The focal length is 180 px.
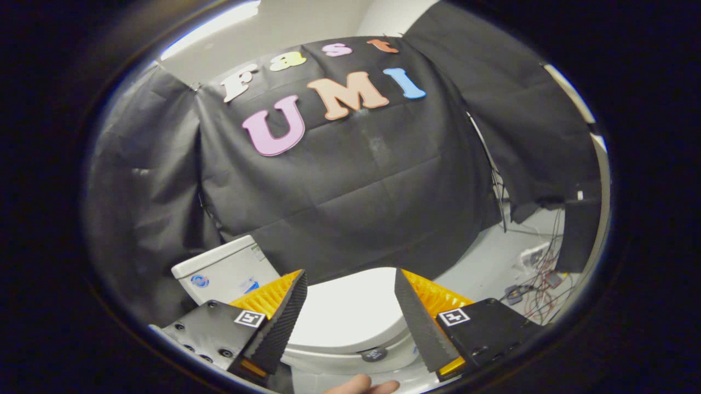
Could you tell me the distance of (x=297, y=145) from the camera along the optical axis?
723 millimetres

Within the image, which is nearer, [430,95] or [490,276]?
[490,276]

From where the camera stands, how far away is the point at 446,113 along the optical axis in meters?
0.745

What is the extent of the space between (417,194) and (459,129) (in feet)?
1.657

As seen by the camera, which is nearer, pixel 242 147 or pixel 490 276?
pixel 490 276

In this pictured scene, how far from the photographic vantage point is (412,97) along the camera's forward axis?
0.736m

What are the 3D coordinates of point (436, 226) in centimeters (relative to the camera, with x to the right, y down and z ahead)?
(39.0, 12.4, 79.1)

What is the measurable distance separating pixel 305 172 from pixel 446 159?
26.03 inches

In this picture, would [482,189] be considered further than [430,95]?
Yes

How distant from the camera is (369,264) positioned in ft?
2.540

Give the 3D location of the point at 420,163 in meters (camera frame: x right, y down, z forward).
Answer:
(0.296, -0.210, 0.759)

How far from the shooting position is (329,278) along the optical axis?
30.11 inches

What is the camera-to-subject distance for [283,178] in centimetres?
72.7

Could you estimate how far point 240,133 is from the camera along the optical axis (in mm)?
705

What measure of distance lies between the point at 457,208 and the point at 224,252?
98.5 cm

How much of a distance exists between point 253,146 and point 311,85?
0.448 m

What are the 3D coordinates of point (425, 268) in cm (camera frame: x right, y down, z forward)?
(35.3, 37.1, 80.2)

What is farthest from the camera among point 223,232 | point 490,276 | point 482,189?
point 482,189

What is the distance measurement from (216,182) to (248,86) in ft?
2.147

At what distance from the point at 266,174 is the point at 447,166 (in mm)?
848

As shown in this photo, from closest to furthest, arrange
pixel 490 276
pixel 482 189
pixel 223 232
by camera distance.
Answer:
pixel 490 276 → pixel 223 232 → pixel 482 189

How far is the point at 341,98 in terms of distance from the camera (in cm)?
70.3

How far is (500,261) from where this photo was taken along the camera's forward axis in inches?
24.29
